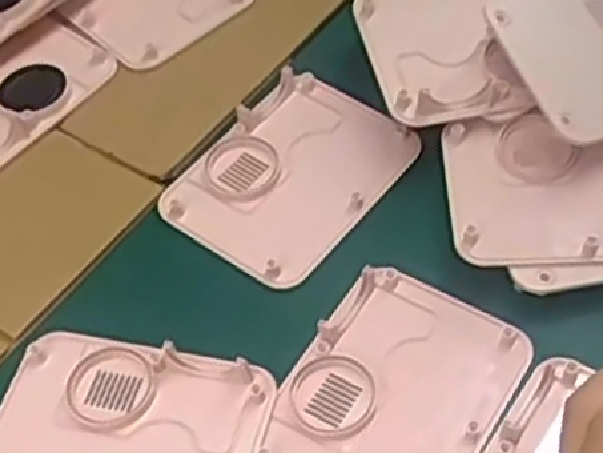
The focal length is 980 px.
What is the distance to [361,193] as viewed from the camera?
1.750ft

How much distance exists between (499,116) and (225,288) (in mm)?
171

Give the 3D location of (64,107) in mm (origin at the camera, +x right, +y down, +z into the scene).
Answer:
(-135, -68, 592)

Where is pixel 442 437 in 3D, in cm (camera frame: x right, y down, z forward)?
(6.5, 9.7, 44.7)

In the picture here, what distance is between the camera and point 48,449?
0.461m

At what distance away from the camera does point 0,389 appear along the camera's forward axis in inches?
19.14

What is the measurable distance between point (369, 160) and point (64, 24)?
21.6 cm

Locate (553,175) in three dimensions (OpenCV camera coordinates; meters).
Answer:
(0.132, -0.027, 0.507)

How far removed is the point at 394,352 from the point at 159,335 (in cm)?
13.0

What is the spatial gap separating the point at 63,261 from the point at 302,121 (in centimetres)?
15.1

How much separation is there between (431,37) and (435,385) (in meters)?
0.194

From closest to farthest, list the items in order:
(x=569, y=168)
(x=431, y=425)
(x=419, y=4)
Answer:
1. (x=431, y=425)
2. (x=569, y=168)
3. (x=419, y=4)

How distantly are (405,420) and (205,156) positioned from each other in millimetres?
193

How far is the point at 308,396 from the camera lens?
0.464 metres

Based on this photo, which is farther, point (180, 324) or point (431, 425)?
point (180, 324)

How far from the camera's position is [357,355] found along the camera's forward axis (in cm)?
47.3

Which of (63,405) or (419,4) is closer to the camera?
(63,405)

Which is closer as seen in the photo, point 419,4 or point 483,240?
point 483,240

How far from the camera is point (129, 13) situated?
62.9 centimetres

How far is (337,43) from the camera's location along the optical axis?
0.562m

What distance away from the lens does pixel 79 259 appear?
0.539 metres

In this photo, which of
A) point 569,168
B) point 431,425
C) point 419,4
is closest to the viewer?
point 431,425

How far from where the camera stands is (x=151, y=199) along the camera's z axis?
1.786ft
